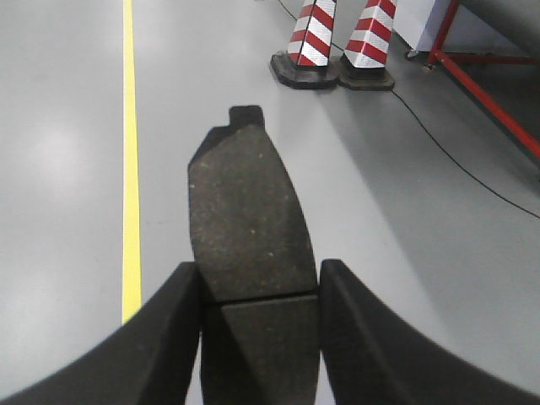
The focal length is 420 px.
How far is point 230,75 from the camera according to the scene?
93.71 inches

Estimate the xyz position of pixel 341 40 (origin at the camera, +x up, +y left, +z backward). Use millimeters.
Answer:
(1040, -579, -2996)

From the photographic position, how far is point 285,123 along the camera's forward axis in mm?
2123

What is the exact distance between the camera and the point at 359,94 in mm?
2444

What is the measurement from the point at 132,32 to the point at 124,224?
158.7 centimetres

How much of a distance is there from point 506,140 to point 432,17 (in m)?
0.926

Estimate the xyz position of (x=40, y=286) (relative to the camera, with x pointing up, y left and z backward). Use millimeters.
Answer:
(-310, 669, -1278)

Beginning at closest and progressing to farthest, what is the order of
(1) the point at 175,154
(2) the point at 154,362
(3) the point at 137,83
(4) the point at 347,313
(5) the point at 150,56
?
(2) the point at 154,362
(4) the point at 347,313
(1) the point at 175,154
(3) the point at 137,83
(5) the point at 150,56

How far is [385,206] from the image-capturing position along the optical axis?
70.21 inches

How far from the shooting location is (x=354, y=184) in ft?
6.095

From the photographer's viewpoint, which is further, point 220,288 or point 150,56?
point 150,56

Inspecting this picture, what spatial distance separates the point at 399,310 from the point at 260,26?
7.280 ft

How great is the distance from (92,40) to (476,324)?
236.7 centimetres

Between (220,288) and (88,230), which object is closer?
(220,288)

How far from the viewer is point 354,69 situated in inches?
98.79

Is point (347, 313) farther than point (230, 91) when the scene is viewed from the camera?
No

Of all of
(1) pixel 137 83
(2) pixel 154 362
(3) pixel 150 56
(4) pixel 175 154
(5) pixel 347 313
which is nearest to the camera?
(2) pixel 154 362

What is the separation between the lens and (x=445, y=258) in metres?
1.617

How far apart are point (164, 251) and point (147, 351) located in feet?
4.592

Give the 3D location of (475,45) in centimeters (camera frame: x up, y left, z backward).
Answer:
(95.3, -146.3, -285.6)

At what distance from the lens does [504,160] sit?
7.091 ft

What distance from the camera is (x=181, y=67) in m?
2.364

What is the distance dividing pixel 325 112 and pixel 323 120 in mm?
80
